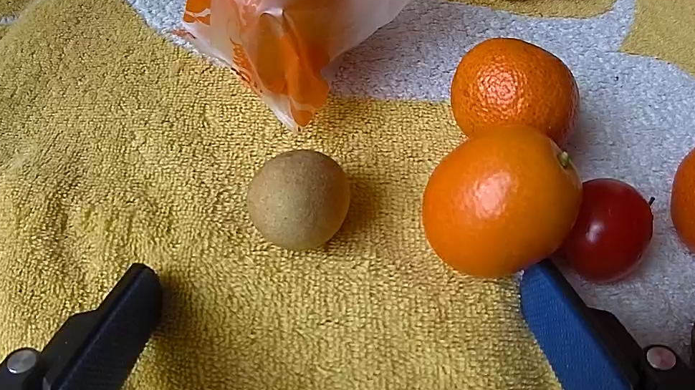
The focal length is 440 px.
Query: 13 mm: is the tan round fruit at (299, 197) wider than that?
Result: Yes
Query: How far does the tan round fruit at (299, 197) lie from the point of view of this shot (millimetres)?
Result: Approximately 106 mm.
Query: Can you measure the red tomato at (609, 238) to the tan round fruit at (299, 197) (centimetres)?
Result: Approximately 8.1 cm.
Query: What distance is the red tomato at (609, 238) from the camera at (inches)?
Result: 3.8 in.
